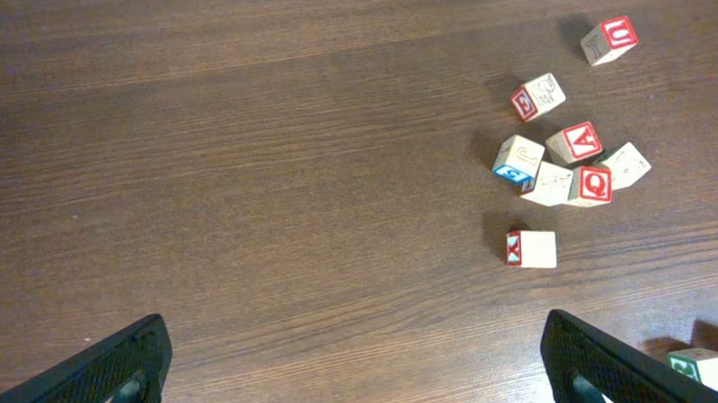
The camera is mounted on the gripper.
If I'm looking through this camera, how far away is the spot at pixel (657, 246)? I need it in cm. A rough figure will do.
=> 36 cm
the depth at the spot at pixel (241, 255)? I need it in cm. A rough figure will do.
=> 34 cm
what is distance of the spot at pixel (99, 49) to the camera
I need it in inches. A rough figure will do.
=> 14 in
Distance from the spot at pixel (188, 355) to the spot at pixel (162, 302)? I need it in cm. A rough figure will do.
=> 5 cm
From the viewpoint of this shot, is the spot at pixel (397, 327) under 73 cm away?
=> yep
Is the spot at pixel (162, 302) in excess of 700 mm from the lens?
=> nope
